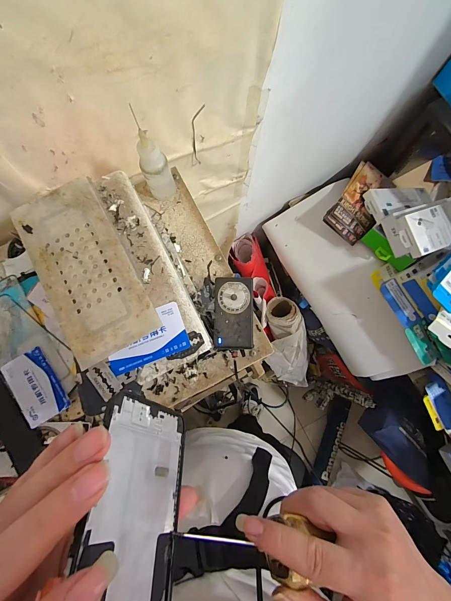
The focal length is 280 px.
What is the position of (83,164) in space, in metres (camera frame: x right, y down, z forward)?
(-0.209, -0.200, 0.412)

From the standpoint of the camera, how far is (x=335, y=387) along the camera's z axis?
1.093 m

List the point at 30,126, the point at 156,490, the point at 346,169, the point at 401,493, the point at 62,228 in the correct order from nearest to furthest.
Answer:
1. the point at 156,490
2. the point at 62,228
3. the point at 30,126
4. the point at 346,169
5. the point at 401,493

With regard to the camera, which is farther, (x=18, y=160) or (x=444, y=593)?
(x=18, y=160)

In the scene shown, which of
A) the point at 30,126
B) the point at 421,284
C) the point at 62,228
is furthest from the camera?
the point at 421,284

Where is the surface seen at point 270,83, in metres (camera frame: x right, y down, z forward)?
(0.070, -0.343, 0.442)

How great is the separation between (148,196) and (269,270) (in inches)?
26.53

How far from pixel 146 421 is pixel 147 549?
65 mm

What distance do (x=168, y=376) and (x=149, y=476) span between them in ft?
0.655

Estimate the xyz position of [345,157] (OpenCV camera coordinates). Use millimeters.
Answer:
(342, -409, 798)

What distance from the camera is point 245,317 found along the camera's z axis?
13.56 inches

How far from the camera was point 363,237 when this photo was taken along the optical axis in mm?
776

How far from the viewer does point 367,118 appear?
654mm

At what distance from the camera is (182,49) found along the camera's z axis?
0.331 meters

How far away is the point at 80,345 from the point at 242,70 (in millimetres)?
418

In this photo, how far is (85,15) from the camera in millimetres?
268

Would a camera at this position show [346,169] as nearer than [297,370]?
Yes

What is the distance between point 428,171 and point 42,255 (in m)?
1.097

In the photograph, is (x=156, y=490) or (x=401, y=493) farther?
(x=401, y=493)

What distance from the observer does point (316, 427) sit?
4.342ft

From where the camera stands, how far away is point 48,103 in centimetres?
32.2

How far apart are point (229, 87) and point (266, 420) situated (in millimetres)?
1302

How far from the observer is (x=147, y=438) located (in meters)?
0.174
